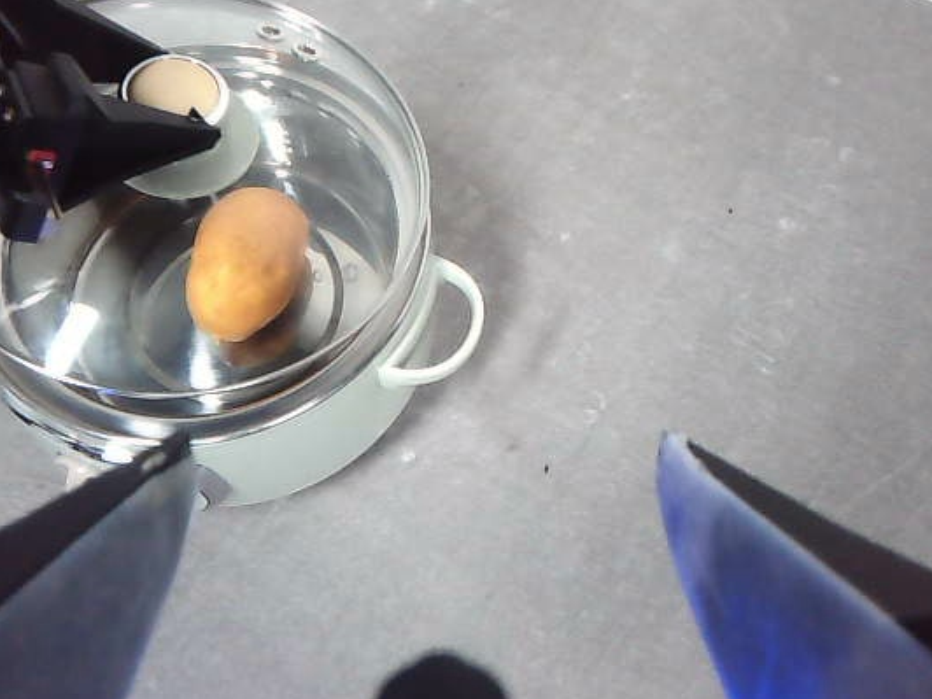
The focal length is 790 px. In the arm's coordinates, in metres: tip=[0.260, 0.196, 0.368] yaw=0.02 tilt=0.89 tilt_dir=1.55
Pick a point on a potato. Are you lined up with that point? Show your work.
Potato: at (249, 247)
Where the gripper would land, going straight down: (389, 659)
Gap right in the picture ≈ -0.084 m
Gap up in the picture ≈ 0.192 m
Picture right, in the arm's axes = (cos(yaw), sin(yaw)) = (cos(0.02), sin(0.02)) = (1.000, 0.020)
Picture up, in the arm's axes = (-sin(yaw), cos(yaw)) = (-0.020, 1.000)
Move = gap right · picture right + gap up · picture up = -0.084 · (1.000, 0.020) + 0.192 · (-0.020, 1.000) = (-0.088, 0.190) m
Target = tip + move = (0.260, 0.196) + (-0.088, 0.190) = (0.172, 0.386) m
Length of the move = √((-0.088)² + 0.190²) = 0.209 m
Lined up (within 0.02 m)? 0.209 ≥ 0.02, so no
